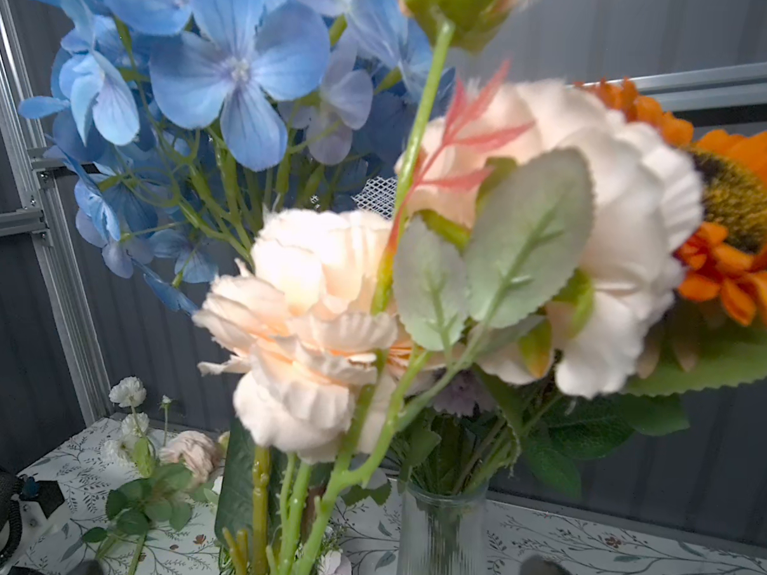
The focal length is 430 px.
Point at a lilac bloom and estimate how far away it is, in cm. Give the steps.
Pixel: (225, 69)
Edge pixels: (183, 32), (305, 94)
Apparent span = sqrt((305 - 183)^2 + (94 - 32)^2) = 137 px
Real span ≈ 3.7 cm
Depth = focal length * real span / apparent span = 430 * 3.7 / 137 = 11.6 cm
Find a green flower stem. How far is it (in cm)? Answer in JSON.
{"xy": [132, 568], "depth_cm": 51.6}
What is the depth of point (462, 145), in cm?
9.0
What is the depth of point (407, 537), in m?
0.349
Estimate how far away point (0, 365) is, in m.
0.729
